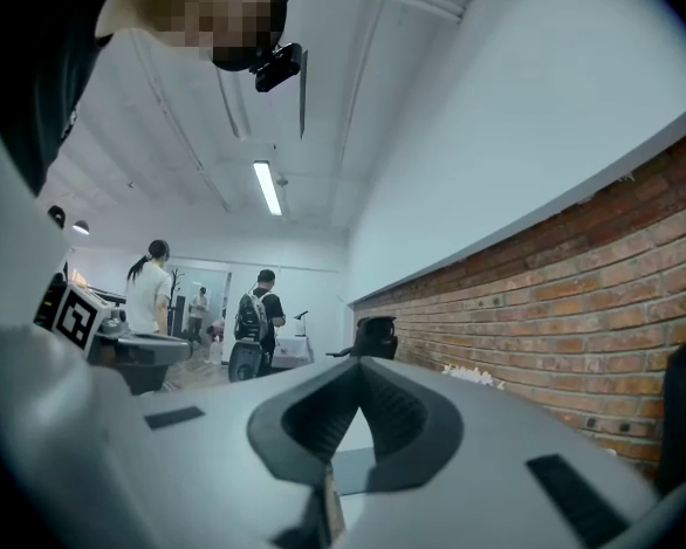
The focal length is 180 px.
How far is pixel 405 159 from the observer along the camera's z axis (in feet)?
4.084

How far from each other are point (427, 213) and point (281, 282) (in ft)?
11.320

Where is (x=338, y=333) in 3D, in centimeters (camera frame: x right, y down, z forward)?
(-9.7, 126.8, 369.3)

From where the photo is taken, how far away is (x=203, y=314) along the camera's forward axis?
3415 mm

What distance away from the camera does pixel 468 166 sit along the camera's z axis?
58.2 cm

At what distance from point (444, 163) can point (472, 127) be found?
248mm

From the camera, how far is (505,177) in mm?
411

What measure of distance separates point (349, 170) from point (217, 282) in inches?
146.03

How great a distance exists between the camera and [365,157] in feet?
7.054

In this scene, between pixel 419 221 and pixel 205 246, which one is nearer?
pixel 419 221

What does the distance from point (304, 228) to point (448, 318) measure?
3.925 m

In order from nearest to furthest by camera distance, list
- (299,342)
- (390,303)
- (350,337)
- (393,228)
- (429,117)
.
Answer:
(429,117) < (393,228) < (390,303) < (299,342) < (350,337)

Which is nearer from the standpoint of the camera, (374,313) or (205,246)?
(374,313)

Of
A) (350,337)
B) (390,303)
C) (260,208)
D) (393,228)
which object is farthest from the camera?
(260,208)

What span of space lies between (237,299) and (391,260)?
11.413 feet

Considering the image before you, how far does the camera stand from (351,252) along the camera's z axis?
3643mm

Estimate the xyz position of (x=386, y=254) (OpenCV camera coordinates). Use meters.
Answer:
(0.409, -0.186, 1.589)

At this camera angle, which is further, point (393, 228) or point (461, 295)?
point (393, 228)

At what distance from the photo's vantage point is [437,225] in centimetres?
83.4

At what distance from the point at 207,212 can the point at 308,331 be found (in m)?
3.949

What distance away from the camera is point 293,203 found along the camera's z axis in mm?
3458

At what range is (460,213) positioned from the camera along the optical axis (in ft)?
2.157

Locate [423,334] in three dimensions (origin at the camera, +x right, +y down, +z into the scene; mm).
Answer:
(558, 424, 1122)
